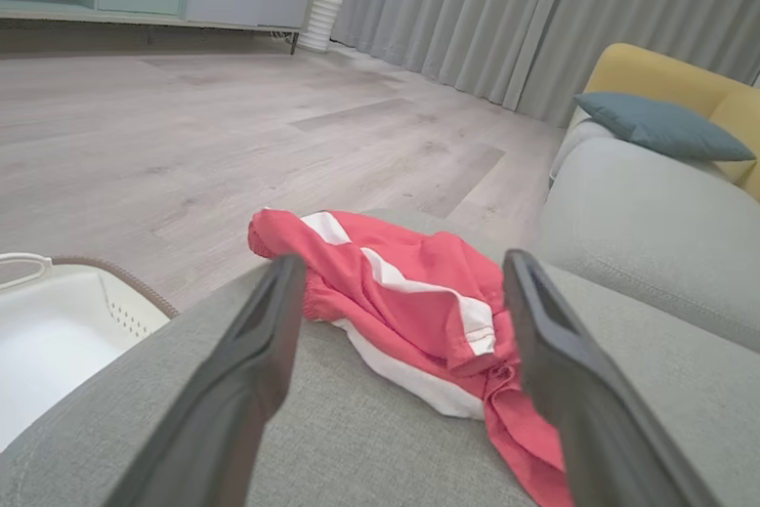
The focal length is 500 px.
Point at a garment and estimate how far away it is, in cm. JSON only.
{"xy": [403, 286], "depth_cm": 33.1}
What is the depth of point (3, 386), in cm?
53.3
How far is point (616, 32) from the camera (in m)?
3.448
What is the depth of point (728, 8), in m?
3.175
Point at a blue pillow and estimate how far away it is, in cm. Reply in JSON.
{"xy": [662, 127], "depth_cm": 166.2}
